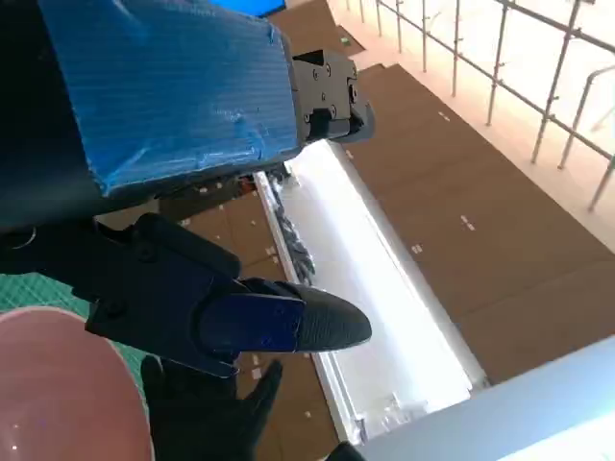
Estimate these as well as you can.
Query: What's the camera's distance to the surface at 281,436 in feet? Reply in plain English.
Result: The estimated depth of the surface at 281,436 from the camera is 5.3 ft.
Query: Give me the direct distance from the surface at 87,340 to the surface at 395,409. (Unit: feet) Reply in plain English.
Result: The distance separating the surface at 87,340 and the surface at 395,409 is roughly 5.8 ft.
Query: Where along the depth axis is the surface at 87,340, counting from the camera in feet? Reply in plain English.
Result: The estimated depth of the surface at 87,340 from the camera is 1.0 ft.
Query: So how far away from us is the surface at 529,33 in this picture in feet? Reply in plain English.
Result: The camera depth at the surface at 529,33 is 8.4 ft.
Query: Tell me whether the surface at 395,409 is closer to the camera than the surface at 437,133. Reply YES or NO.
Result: YES
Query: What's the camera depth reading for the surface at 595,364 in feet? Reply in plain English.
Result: The camera sees the surface at 595,364 at a depth of 2.9 ft.
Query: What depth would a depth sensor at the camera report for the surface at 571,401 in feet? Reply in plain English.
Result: The surface at 571,401 appears at a camera distance of 2.8 ft.
